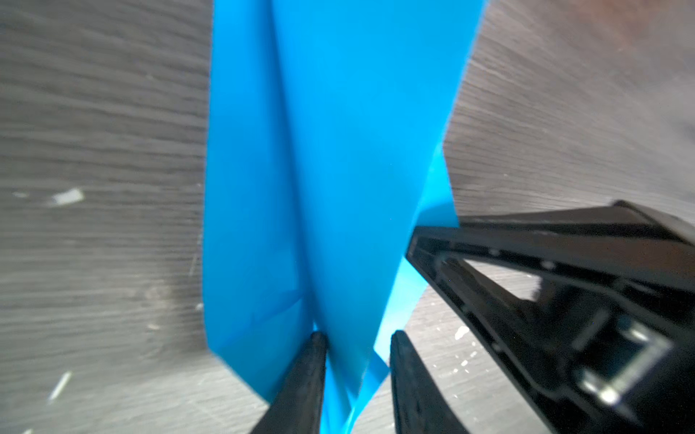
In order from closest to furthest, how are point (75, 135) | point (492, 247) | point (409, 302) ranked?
point (75, 135), point (492, 247), point (409, 302)

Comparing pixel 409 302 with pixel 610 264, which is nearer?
pixel 610 264

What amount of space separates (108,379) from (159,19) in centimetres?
10.6

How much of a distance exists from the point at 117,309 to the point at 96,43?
72 mm

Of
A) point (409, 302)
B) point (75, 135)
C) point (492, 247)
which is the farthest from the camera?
point (409, 302)

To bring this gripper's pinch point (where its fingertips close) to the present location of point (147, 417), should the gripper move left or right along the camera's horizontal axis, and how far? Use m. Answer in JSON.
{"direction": "left", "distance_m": 0.076}

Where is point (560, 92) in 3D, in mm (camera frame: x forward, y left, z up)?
(143, -121, 64)

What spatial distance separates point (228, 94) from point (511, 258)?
0.10m

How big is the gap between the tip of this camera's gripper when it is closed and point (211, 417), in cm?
6.6

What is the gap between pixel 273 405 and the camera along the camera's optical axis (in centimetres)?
6.0

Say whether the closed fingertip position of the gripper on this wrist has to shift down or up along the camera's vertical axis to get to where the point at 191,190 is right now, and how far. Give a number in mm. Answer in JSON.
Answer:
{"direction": "up", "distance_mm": 56}

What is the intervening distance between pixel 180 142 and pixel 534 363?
0.449ft

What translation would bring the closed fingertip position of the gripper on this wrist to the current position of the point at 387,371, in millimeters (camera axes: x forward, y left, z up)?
(34, -18, -30)

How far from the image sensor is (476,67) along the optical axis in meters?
0.11

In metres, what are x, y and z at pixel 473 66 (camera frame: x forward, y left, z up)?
(0.112, -0.054, 0.061)

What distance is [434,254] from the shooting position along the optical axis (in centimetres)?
9.9

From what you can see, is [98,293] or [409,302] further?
[409,302]

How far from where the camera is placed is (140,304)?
0.261ft

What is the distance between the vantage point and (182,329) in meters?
0.09

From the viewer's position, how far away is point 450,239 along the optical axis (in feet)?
0.30

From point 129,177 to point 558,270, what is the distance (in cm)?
13.1

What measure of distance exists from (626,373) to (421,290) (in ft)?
0.25

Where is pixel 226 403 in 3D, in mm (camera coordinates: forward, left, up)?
(101, 54, -76)

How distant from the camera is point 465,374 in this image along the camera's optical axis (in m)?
0.17

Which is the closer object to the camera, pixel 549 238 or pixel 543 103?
pixel 549 238

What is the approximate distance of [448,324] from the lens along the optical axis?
5.98 inches

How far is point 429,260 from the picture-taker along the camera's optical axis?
0.10 m
